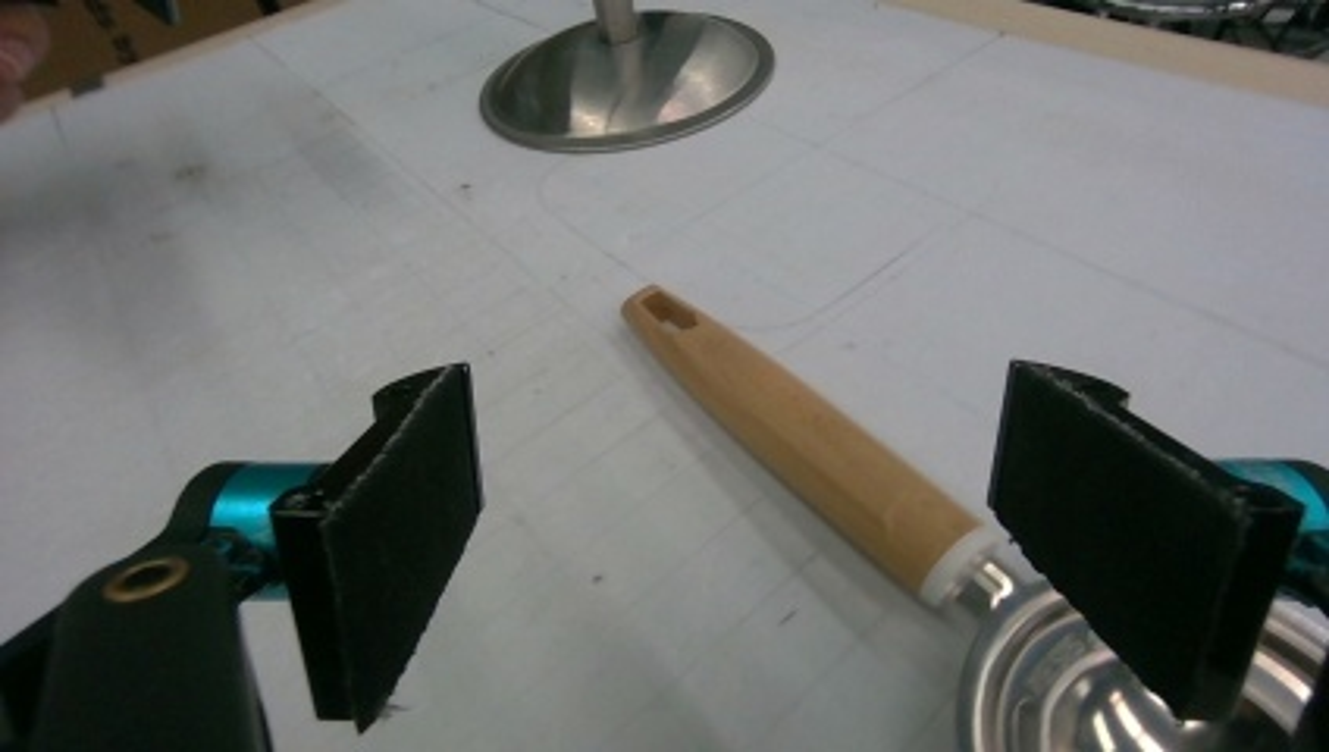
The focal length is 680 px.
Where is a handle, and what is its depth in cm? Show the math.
Location: (800, 440)
Endpoints: (774, 471), (828, 402)
Span in the image = √((828 - 774)² + (471 - 402)²) = 88 px
Physical span ≈ 2.1 cm
Distance = focal length · physical span / span in the image = 680 · 2.1 / 88 = 16.2 cm
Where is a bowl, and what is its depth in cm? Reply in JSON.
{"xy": [1082, 690], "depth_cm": 11.6}
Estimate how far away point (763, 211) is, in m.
0.248
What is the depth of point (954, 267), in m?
0.215
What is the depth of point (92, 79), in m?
0.484
